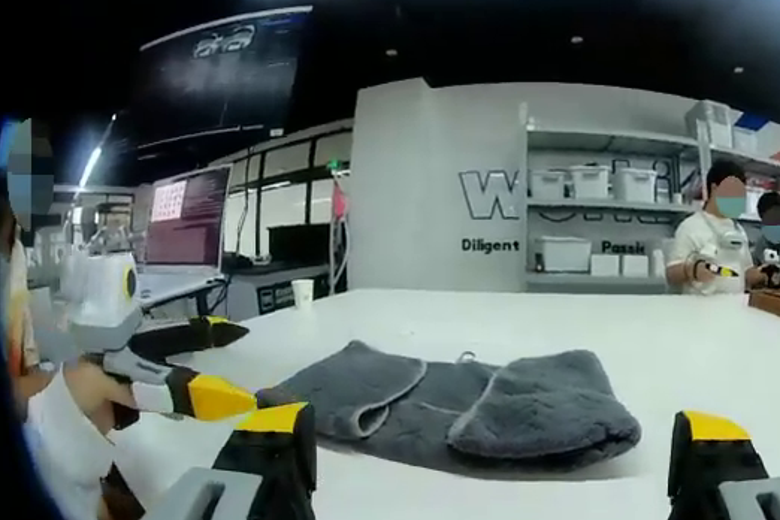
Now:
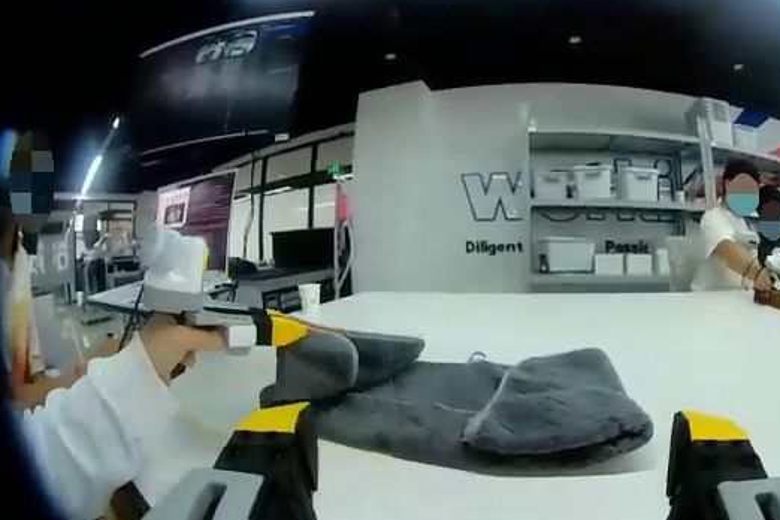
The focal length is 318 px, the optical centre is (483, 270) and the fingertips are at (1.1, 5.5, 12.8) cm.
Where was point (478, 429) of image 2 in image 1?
[462, 431]
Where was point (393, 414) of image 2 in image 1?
[380, 415]
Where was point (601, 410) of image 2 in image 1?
[588, 413]
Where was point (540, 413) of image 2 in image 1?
[526, 415]
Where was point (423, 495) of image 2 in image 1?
[407, 497]
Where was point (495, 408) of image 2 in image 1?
[481, 410]
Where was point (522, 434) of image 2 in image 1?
[507, 437]
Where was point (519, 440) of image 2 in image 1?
[503, 443]
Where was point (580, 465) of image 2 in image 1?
[566, 470]
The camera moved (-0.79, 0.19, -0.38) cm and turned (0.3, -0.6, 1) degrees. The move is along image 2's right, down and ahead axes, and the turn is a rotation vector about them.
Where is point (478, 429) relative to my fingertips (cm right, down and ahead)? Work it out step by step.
In image 1: (462, 431)
Lens distortion: large, but it mostly cancels out here
Corrected for the turn = (462, 431) rotated by (-0.3, 0.6, -1) degrees = (468, 433)
Shift in x = 468 − 478 = -10 px
Pixels from centre = 468 − 483 = -15 px
Depth = (focal length × move right − pixels from centre × move ahead) ÷ shift = (318 × (-0.79) − (-15) × (-0.38)) ÷ (-10) = (-251.22 − 5.7) ÷ (-10) = -256.92 ÷ (-10) = 25.7 cm
Right of the camera ≈ -0.5 cm
Down from the camera ≈ 14.2 cm
From the fingertips = (right, down, depth) − fingertips = (-0.5, 14.2, 25.7) − (1.1, 5.5, 12.8) = (-1.6, 8.7, 12.9) cm
Would the fingertips close on that exact spot? no
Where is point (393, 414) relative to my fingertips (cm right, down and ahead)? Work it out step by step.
In image 1: (380, 415)
Lens distortion: too large to triangulate
Estimated depth ≈ 31.0 cm
Right of the camera ≈ -9.8 cm
Down from the camera ≈ 15.7 cm
From the fingertips = (right, down, depth) − fingertips = (-9.8, 15.7, 31.0) − (1.1, 5.5, 12.8) = (-10.9, 10.2, 18.2) cm
Would the fingertips close on that exact spot? no
